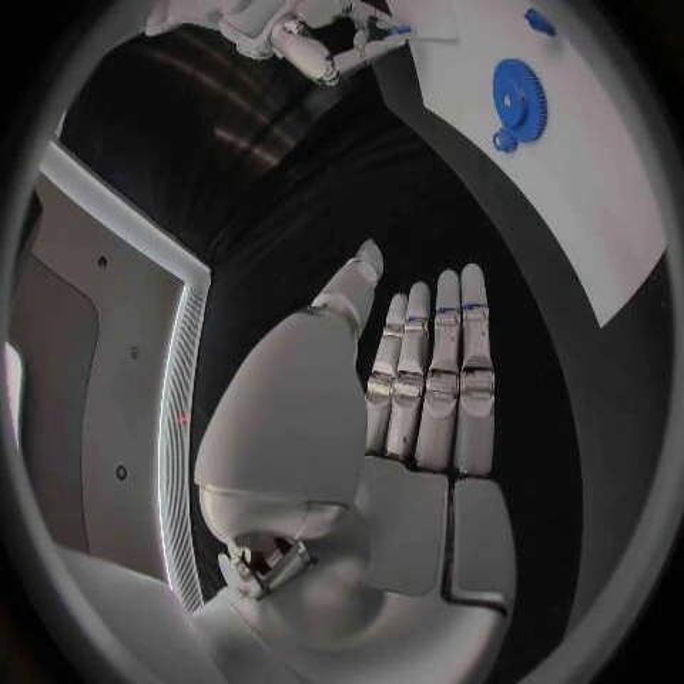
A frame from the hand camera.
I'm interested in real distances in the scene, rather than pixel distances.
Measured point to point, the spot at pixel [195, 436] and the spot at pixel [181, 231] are 129.0 cm apart.
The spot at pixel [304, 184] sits 108.5 cm from the camera.
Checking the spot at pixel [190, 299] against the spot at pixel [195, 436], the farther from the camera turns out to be the spot at pixel [190, 299].
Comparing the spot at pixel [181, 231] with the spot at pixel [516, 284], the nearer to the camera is the spot at pixel [516, 284].
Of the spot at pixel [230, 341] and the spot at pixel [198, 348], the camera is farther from the spot at pixel [198, 348].
